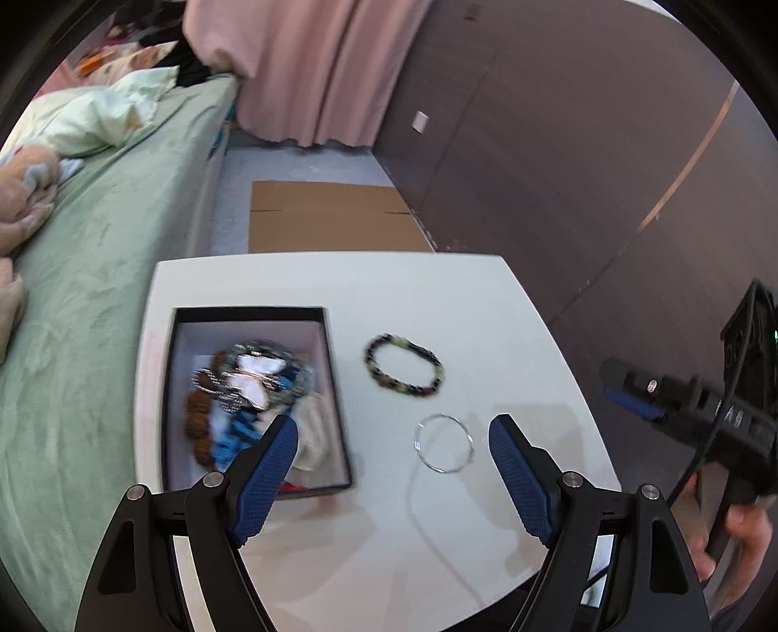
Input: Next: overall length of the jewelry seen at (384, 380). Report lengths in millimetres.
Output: 72 mm
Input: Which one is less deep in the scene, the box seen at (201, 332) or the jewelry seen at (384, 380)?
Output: The box
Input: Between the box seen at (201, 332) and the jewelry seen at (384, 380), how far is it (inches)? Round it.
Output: 6 in
